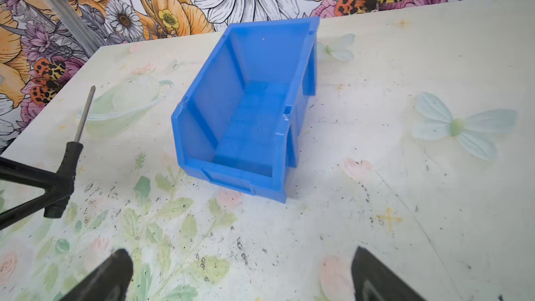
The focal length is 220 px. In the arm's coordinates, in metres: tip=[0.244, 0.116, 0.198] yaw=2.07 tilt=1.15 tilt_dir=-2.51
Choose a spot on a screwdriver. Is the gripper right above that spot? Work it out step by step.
Screwdriver: pixel (67, 170)
Going straight down, the gripper lands at: (288, 294)
Error right in the image ≈ -0.198 m
Error up in the image ≈ 0.096 m
Image right, in the arm's axes = (cos(yaw), sin(yaw)) = (cos(2.07), sin(2.07)) = (-0.479, 0.878)
Image up, in the arm's axes = (-sin(yaw), cos(yaw)) = (-0.878, -0.479)
Move = error right × image right + error up × image up = -0.198 × (-0.479, 0.878) + 0.096 × (-0.878, -0.479) = (0.011, -0.220) m
Target = tip + move = (0.244, 0.116) + (0.011, -0.220) = (0.255, -0.104) m
Distance to move = √(0.011² + (-0.220)²) = 0.220 m
Lined up (within 0.02 m)? 0.220 ≥ 0.02, so no
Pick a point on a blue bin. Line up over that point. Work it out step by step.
Blue bin: pixel (238, 115)
Going straight down, the gripper lands at: (288, 294)
Error right in the image ≈ -0.057 m
Error up in the image ≈ 0.254 m
Image right, in the arm's axes = (cos(yaw), sin(yaw)) = (cos(2.07), sin(2.07)) = (-0.479, 0.878)
Image up, in the arm's axes = (-sin(yaw), cos(yaw)) = (-0.878, -0.479)
Move = error right × image right + error up × image up = -0.057 × (-0.479, 0.878) + 0.254 × (-0.878, -0.479) = (-0.196, -0.172) m
Target = tip + move = (0.244, 0.116) + (-0.196, -0.172) = (0.048, -0.056) m
Distance to move = √((-0.196)² + (-0.172)²) = 0.261 m
Lined up to begin with (within 0.02 m)? 0.261 ≥ 0.02, so no
